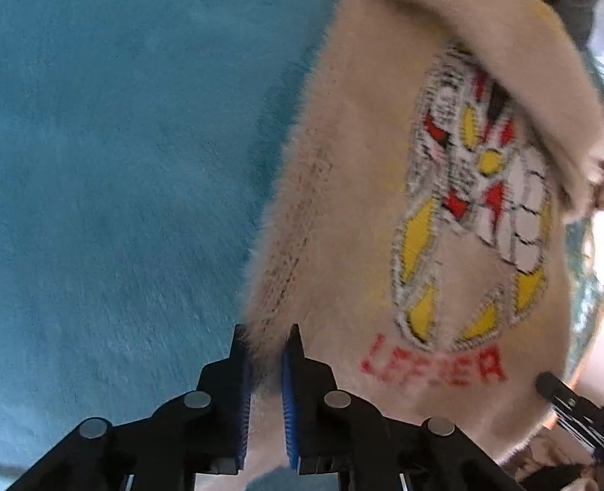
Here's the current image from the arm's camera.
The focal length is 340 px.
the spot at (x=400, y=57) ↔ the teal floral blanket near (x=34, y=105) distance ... 0.19 m
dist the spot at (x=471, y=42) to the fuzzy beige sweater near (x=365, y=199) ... 0.13 m
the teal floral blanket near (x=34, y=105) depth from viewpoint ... 0.11 m
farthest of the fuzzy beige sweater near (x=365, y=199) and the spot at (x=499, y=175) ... the spot at (x=499, y=175)
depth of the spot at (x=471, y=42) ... 0.17 m
